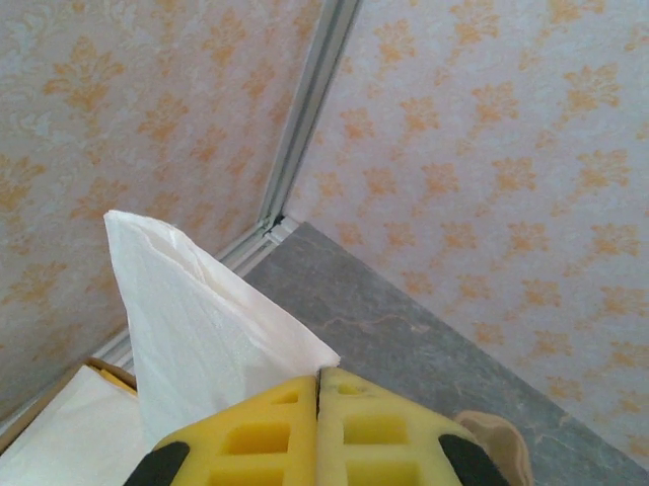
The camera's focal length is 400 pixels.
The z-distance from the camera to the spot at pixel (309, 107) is fifty-seven centimetres.
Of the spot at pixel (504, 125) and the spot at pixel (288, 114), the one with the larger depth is the spot at pixel (288, 114).
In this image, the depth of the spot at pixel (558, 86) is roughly forty-three centimetres.
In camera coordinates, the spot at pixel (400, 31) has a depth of forty-eight centimetres.
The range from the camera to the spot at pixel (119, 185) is thirty-seven centimetres.
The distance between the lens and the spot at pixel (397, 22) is forty-eight centimetres.
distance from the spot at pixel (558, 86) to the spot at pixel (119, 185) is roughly forty-seven centimetres
